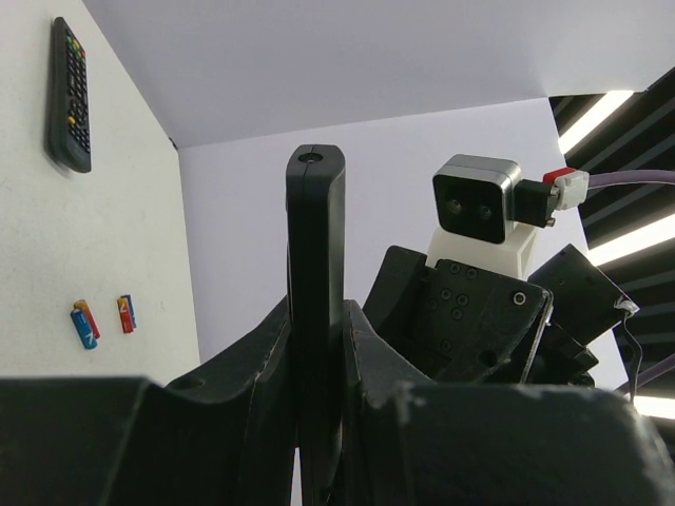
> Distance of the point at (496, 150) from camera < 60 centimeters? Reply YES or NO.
NO
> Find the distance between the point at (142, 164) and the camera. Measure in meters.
~0.683 meters
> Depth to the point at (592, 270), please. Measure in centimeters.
~25.3 centimeters
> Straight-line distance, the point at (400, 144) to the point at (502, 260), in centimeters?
~80.5 centimeters
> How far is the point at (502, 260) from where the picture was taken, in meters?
~0.225 meters
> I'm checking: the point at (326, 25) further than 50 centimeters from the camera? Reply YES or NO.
YES
